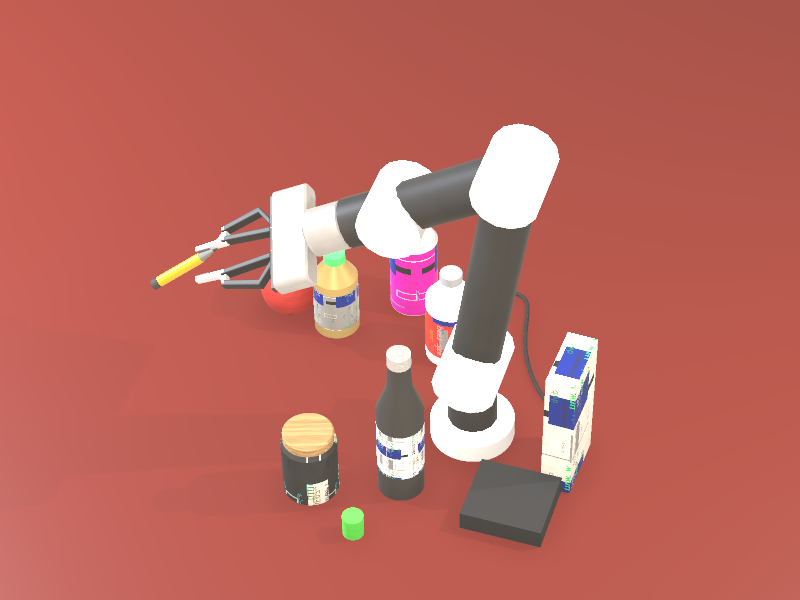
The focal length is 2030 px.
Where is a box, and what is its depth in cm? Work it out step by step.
Pixel: (510, 502)
Endpoints: (468, 492), (552, 512)
Span in the image = √((552 - 468)² + (512 - 492)²) = 86 px
Actual span ≈ 10.8 cm
Distance = focal length × actual span / span in the image = 2030 × 10.8 / 86 = 254.9 cm
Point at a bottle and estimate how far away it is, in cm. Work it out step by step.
Pixel: (336, 297)
Endpoints: (313, 295), (358, 293)
Span in the image = √((358 - 313)² + (295 - 293)²) = 45 px
Actual span ≈ 6.1 cm
Distance = focal length × actual span / span in the image = 2030 × 6.1 / 45 = 275.2 cm
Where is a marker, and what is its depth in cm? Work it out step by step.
Pixel: (180, 269)
Endpoints: (151, 285), (217, 248)
Span in the image = √((217 - 151)² + (285 - 248)²) = 76 px
Actual span ≈ 10.0 cm
Distance = focal length × actual span / span in the image = 2030 × 10.0 / 76 = 267.1 cm
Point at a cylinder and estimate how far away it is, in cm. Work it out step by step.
Pixel: (352, 523)
Endpoints: (353, 508), (353, 539)
Span in the image = 539 - 508 = 31 px
Actual span ≈ 3.8 cm
Distance = focal length × actual span / span in the image = 2030 × 3.8 / 31 = 248.8 cm
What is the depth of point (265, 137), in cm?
310.6
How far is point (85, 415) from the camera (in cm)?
268.1
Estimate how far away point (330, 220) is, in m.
2.49
